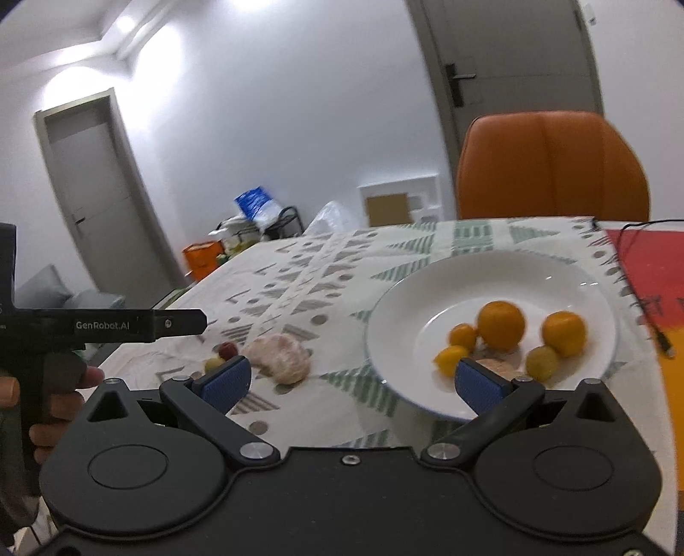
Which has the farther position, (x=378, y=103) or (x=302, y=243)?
(x=378, y=103)

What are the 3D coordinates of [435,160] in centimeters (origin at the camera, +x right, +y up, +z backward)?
(44.7, 64.7, -156.3)

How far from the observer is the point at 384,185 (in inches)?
67.69

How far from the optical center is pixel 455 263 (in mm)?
317

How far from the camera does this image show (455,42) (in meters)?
1.174

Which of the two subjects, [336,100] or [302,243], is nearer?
[302,243]

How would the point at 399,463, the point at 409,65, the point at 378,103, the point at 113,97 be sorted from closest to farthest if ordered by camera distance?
the point at 399,463, the point at 409,65, the point at 378,103, the point at 113,97

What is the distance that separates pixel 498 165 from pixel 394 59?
1.154 m

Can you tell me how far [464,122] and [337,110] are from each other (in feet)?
2.290

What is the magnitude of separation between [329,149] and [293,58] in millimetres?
614

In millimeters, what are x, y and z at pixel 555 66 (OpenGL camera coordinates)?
(985, 1045, -1032)

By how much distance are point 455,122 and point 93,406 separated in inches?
67.08

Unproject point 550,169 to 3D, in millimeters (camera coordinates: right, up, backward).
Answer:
(463, 263, -603)

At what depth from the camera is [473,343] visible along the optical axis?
0.238m

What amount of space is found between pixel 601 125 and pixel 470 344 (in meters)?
0.692

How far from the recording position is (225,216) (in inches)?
91.23

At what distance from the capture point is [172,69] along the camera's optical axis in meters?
1.763

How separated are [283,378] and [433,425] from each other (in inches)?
5.63

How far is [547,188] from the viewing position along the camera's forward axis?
0.615 meters

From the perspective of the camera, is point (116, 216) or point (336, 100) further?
point (116, 216)

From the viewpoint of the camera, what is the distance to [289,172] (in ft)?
6.326

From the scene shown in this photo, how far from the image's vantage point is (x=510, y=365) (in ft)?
0.708

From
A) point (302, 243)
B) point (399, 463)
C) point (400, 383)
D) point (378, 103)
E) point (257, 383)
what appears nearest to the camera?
point (399, 463)
